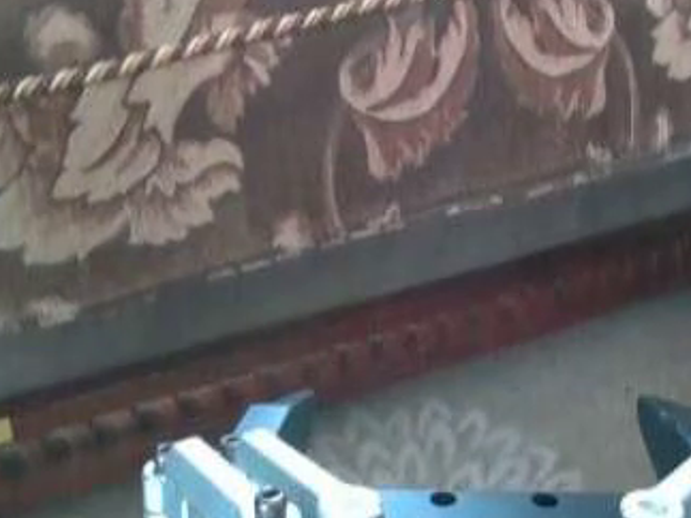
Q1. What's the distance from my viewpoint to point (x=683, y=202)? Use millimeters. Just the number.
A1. 875

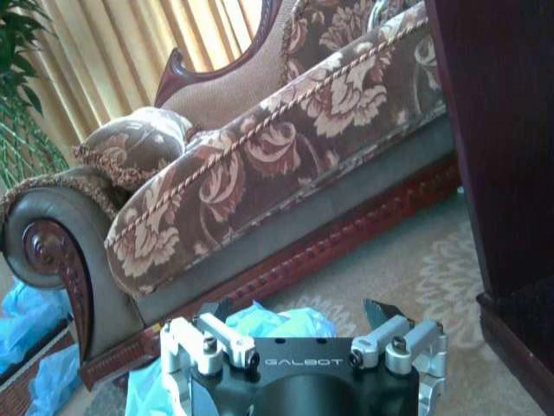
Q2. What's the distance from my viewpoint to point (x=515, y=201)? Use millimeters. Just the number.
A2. 445

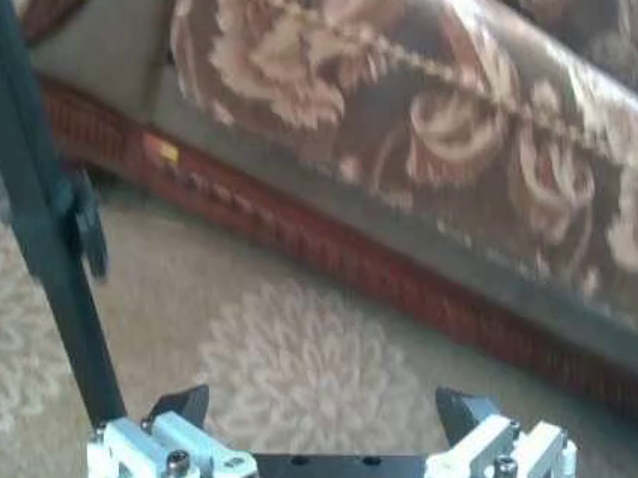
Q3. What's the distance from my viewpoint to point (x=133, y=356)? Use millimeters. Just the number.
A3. 724

